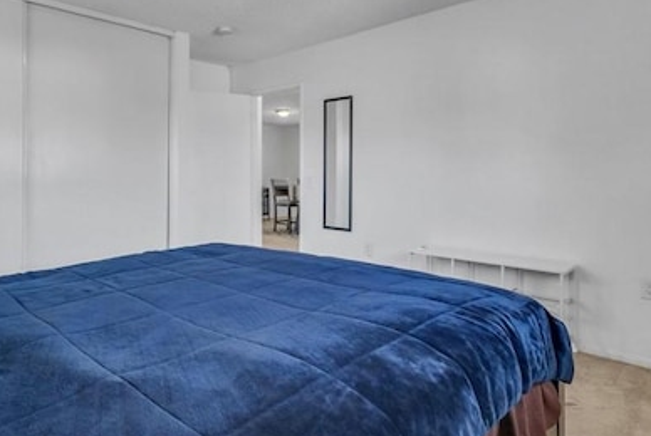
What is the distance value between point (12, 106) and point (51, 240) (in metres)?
1.02

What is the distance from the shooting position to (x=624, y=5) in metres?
2.83

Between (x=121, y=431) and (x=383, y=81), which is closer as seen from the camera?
(x=121, y=431)

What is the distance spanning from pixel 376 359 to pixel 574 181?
2556 millimetres

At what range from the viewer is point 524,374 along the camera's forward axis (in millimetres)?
1494

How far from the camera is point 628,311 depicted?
118 inches

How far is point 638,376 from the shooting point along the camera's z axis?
282cm

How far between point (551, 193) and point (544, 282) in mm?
607

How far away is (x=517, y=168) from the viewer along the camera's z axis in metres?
3.36

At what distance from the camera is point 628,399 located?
8.31ft

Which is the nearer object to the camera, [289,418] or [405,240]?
[289,418]

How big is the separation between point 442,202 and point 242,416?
316cm

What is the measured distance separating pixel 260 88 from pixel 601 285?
375cm

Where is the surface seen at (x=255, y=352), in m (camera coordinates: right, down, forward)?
(-0.17, 0.32, 1.10)

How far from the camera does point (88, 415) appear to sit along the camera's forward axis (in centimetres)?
81

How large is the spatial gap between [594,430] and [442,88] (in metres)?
2.48

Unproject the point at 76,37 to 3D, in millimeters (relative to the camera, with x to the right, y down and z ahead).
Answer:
(-1972, -1425, 3305)

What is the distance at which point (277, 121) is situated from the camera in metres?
10.1

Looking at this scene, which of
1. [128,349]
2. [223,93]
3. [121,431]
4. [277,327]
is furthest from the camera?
[223,93]

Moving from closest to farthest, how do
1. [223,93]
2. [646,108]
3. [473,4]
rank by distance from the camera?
[646,108] → [473,4] → [223,93]

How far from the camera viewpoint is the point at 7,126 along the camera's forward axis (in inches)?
117

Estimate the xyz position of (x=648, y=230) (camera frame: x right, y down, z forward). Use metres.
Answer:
(1.91, 0.06, 2.89)
